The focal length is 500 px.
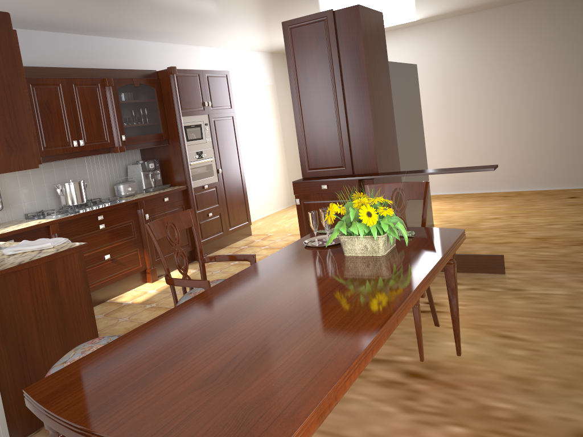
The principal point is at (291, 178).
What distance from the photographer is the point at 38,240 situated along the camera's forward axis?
288cm

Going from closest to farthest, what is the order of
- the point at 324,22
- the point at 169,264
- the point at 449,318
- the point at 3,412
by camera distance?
the point at 3,412, the point at 449,318, the point at 324,22, the point at 169,264

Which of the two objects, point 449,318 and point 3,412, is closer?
point 3,412

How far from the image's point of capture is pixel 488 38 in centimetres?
672

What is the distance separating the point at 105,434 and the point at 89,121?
12.6ft

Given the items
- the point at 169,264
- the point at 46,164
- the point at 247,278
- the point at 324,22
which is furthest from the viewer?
the point at 169,264

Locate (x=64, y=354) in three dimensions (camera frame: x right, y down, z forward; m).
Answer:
(-1.18, 0.91, 2.61)

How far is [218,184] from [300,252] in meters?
3.69

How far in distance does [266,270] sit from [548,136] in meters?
5.81

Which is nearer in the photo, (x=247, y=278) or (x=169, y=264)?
(x=247, y=278)

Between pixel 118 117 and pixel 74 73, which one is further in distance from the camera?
pixel 118 117

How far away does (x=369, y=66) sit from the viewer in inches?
166

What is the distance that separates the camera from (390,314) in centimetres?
138

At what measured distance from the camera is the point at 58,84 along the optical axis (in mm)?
4206

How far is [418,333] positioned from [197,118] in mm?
3890

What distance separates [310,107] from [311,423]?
3.64 metres

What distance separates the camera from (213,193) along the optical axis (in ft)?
18.5

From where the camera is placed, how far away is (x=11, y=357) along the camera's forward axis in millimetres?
2375

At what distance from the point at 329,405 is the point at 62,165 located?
4.32m

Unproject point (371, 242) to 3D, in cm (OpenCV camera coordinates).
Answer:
(31, 25, 195)

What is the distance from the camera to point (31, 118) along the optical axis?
8.37ft

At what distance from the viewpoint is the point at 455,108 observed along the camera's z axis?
23.2ft

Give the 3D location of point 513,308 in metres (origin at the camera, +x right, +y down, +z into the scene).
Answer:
(1.38, 0.81, 3.13)
